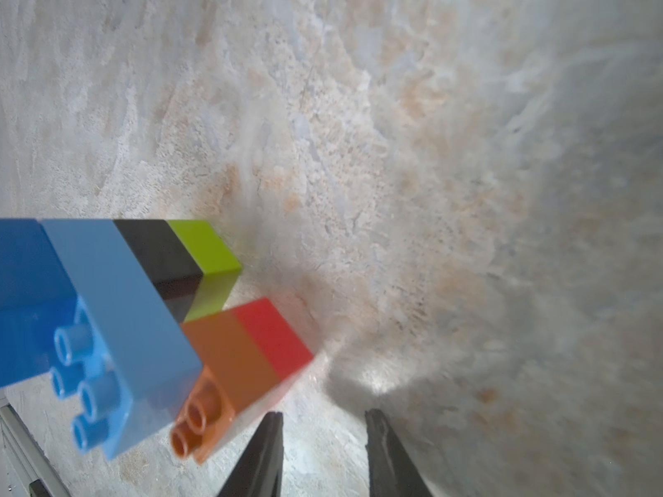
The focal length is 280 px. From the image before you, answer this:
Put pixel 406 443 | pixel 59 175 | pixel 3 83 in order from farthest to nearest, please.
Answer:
pixel 3 83
pixel 59 175
pixel 406 443

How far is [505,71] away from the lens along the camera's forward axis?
0.236 feet

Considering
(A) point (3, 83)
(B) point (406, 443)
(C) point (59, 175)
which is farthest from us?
(A) point (3, 83)

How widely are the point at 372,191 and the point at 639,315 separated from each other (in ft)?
0.225

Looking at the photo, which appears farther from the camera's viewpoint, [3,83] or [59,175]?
[3,83]

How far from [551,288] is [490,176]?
0.098 ft

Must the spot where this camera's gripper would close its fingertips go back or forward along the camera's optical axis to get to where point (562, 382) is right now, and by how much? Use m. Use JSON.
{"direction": "back", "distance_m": 0.023}

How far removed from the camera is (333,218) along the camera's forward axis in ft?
0.325

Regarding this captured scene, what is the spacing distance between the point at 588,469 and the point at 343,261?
81 mm

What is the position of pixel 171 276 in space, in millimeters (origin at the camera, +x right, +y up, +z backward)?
(-56, -9, -95)

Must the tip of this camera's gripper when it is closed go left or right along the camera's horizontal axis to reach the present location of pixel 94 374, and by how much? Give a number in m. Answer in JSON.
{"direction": "left", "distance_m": 0.060}

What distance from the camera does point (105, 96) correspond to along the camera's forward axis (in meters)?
0.175

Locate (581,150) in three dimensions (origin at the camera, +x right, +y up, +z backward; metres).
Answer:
(0.056, 0.020, -0.066)

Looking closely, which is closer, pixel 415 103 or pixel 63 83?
pixel 415 103

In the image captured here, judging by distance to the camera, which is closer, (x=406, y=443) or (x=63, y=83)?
(x=406, y=443)

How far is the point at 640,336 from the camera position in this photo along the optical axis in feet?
0.206

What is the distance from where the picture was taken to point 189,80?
0.436 feet

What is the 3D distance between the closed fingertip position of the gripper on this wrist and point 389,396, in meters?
0.023

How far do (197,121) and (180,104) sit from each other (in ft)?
0.052

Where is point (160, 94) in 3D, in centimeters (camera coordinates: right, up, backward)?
(-8.9, 7.4, -14.5)

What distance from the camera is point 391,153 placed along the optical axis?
0.287 feet

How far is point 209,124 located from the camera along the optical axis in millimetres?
128

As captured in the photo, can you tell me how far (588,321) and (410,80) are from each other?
0.073m

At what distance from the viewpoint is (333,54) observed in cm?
9.5

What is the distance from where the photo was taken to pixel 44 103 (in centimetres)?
22.7

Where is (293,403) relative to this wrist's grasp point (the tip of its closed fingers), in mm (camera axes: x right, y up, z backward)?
(-14, -7, -23)

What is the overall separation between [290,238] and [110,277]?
58mm
